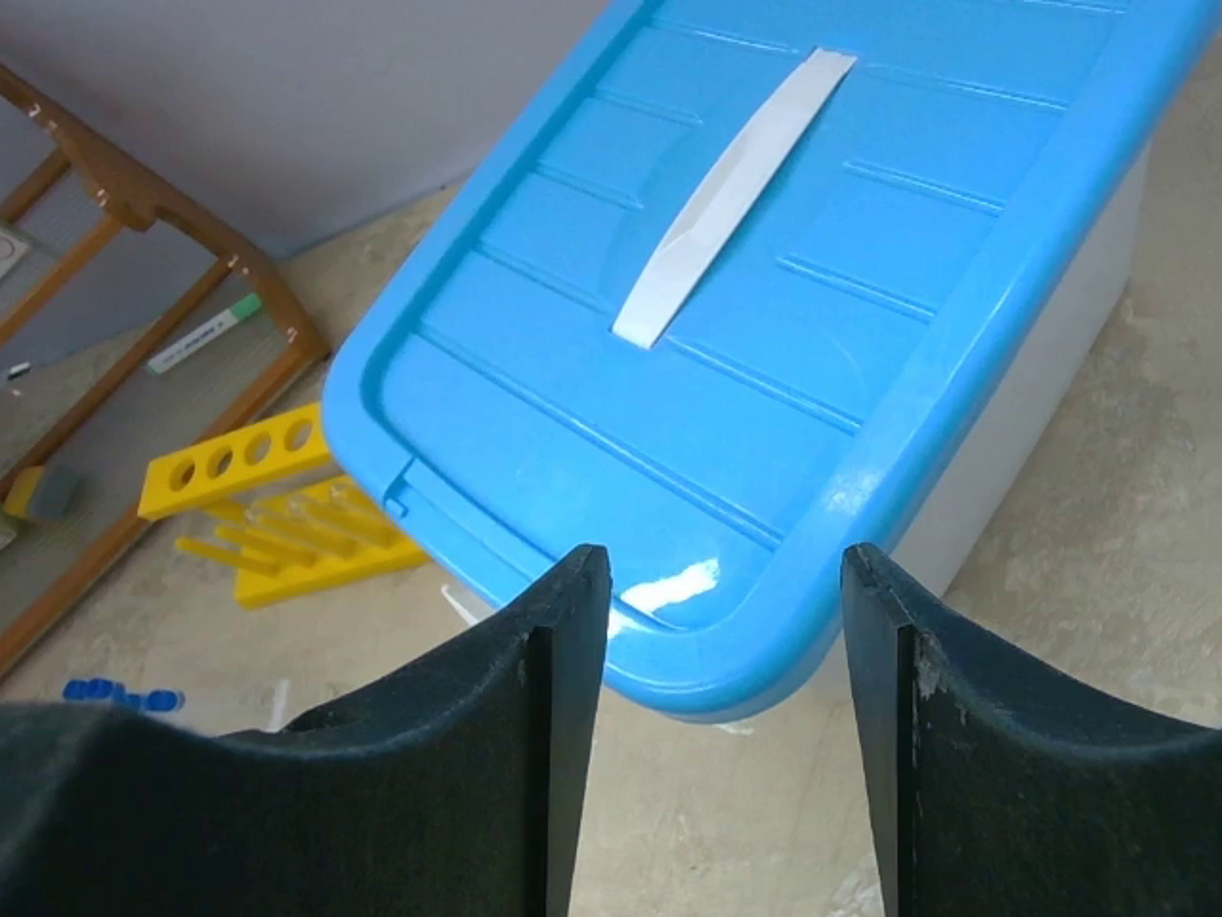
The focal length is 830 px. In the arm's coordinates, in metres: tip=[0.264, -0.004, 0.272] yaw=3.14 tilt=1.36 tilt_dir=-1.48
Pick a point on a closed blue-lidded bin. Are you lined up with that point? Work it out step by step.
Closed blue-lidded bin: at (825, 287)
Going straight down, the gripper lands at: (961, 740)
Error right in the picture ≈ 0.001 m
Error up in the picture ≈ 0.117 m
Picture right, in the arm's axes = (cos(yaw), sin(yaw)) = (cos(3.14), sin(3.14)) = (-1.000, 0.002)
Picture up, in the arm's axes = (-sin(yaw), cos(yaw)) = (-0.002, -1.000)
Move = error right × picture right + error up × picture up = 0.001 × (-1.000, 0.002) + 0.117 × (-0.002, -1.000) = (-0.001, -0.117) m
Target = tip + move = (0.264, -0.004) + (-0.001, -0.117) = (0.263, -0.121) m
Distance to move = √((-0.001)² + (-0.117)²) = 0.117 m
Lined up (within 0.02 m)? 0.117 ≥ 0.02, so no
